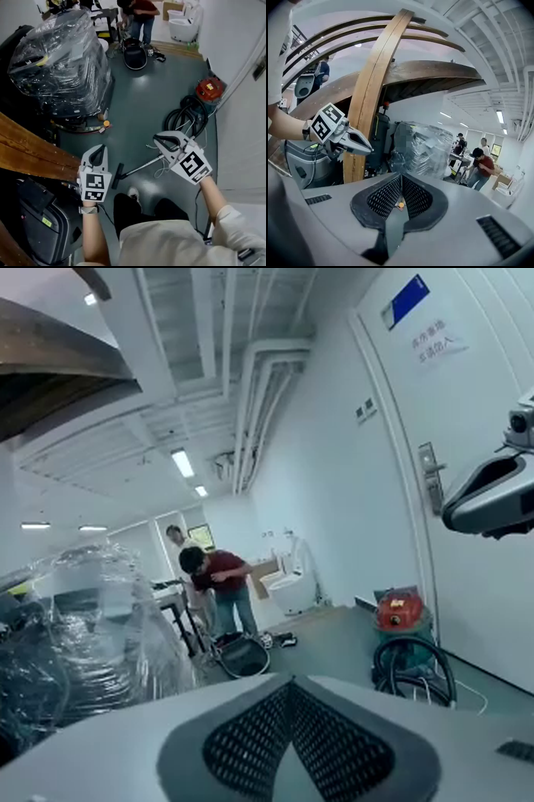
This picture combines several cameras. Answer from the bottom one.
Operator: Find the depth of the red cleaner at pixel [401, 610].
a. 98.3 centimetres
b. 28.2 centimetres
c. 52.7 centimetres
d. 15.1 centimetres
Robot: a
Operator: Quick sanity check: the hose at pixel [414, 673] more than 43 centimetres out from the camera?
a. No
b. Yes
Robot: b
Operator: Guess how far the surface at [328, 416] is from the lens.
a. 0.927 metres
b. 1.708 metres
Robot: b
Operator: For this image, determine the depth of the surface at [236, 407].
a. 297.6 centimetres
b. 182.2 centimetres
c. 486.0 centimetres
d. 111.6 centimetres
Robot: a
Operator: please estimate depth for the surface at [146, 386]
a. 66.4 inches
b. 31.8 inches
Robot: a
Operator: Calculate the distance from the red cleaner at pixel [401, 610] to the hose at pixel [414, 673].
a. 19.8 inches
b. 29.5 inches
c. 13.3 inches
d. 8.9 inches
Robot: c
